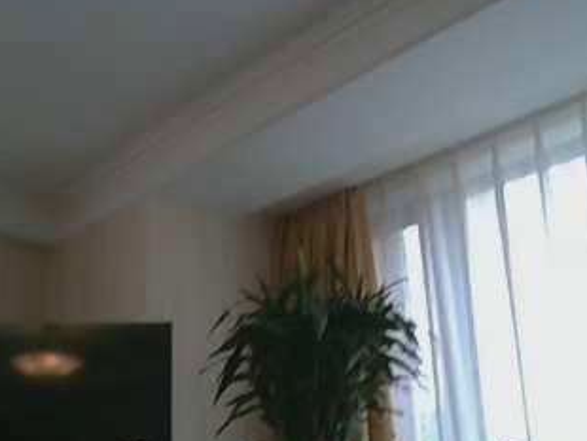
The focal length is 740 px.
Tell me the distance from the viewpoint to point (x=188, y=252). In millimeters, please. 3174 mm
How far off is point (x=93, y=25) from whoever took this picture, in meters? 2.463 m
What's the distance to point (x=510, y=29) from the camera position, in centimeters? 220.5 cm
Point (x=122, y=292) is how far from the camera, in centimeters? 310.6 cm
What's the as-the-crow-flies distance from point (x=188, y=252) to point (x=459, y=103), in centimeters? 128.6 cm
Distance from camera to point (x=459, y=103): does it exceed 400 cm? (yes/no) no
